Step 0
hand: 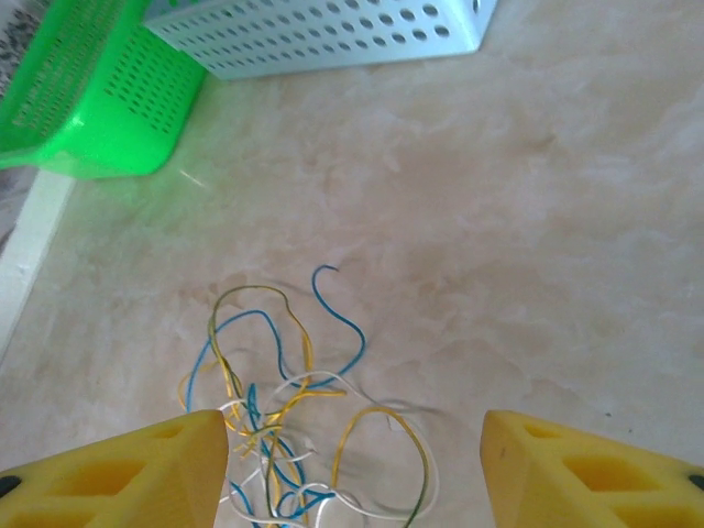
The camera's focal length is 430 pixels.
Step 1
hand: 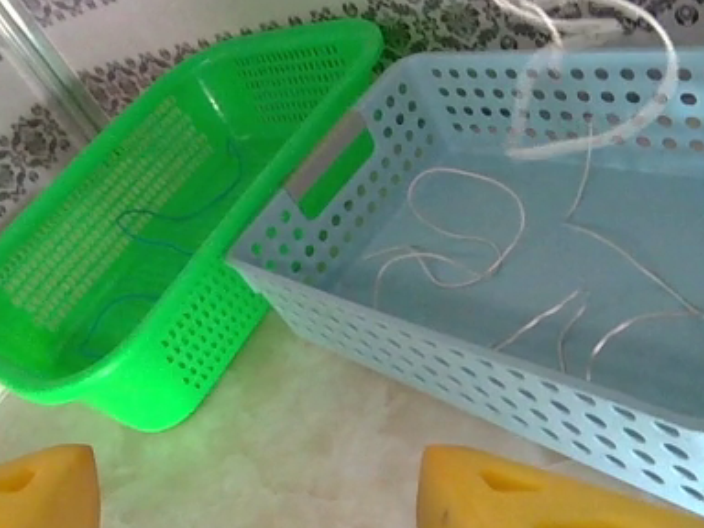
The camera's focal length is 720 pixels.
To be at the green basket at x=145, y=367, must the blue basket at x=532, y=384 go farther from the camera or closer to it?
farther

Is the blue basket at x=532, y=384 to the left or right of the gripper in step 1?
right

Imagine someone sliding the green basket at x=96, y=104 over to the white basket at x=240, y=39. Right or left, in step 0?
right

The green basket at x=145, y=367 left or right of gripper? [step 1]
left

